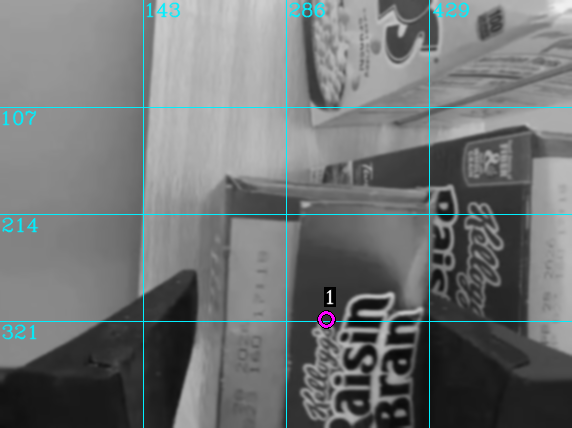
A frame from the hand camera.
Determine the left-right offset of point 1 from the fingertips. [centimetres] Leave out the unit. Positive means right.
0.5

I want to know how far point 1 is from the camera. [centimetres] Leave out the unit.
7.6

